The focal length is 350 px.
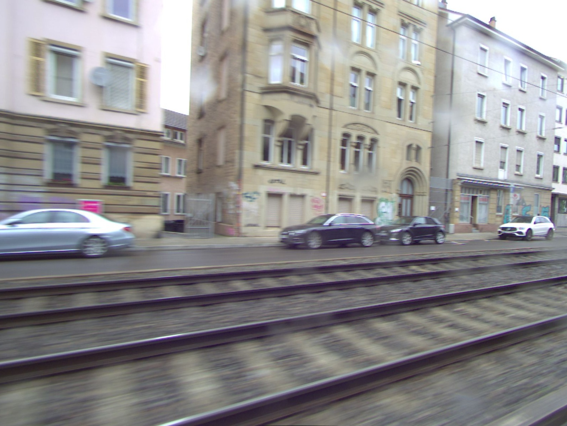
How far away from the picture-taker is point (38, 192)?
1331 cm

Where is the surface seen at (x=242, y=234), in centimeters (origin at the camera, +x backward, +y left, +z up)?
(-1673, 191, -96)

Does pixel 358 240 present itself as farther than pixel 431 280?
Yes

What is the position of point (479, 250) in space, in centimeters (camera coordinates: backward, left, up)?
(-1217, -702, -127)

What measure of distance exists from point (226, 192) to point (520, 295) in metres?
14.1

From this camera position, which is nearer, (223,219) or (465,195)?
(223,219)

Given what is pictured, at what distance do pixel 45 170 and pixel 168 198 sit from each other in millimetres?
20010

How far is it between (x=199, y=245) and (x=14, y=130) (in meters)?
7.52

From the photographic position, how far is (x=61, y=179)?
13.6 meters

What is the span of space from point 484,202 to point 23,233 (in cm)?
2895

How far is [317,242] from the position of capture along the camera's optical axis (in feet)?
49.3

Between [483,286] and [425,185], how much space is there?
59.0 feet

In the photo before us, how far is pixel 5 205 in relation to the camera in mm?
12814

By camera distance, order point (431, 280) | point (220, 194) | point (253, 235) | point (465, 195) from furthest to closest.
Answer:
point (465, 195)
point (220, 194)
point (253, 235)
point (431, 280)

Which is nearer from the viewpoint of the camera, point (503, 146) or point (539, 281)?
point (539, 281)

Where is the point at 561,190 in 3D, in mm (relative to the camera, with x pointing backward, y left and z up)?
(-36016, -29703, 2359)

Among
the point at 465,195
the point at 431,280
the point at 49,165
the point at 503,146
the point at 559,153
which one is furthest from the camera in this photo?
the point at 559,153

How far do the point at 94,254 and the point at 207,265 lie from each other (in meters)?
4.75

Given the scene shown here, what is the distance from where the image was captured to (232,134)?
694 inches

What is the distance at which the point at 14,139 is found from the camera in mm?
12855

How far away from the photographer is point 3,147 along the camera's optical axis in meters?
12.7

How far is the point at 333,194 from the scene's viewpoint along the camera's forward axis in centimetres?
1959

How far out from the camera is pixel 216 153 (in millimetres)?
20020
